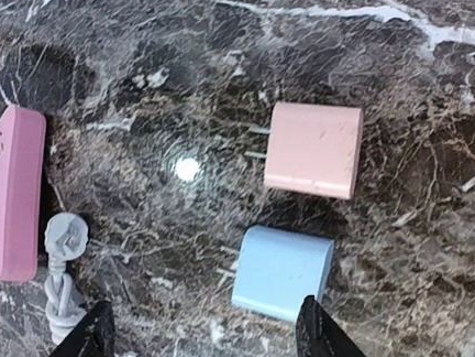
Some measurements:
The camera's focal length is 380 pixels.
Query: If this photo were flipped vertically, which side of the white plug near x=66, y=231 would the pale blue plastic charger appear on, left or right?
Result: right
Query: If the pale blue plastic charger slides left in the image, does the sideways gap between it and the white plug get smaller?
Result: yes
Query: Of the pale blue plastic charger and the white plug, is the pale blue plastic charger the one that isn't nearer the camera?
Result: no
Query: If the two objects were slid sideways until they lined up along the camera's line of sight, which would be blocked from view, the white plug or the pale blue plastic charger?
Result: the white plug
